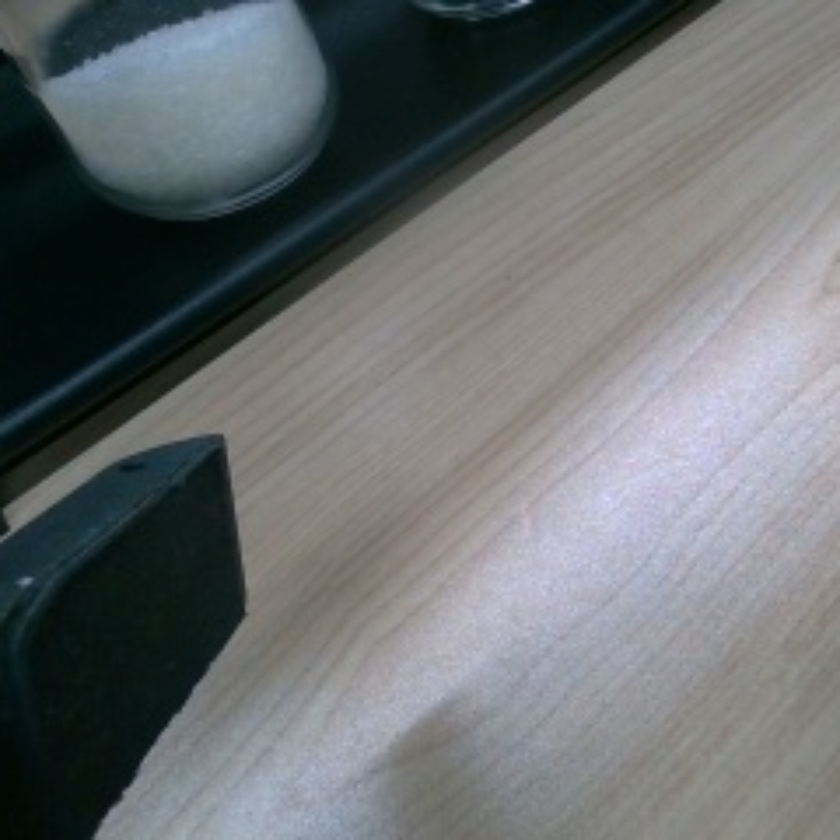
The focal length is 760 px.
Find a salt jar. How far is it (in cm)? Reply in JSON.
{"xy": [183, 85], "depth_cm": 15.5}
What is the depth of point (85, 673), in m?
0.061
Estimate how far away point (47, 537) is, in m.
0.065
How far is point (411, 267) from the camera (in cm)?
17.6
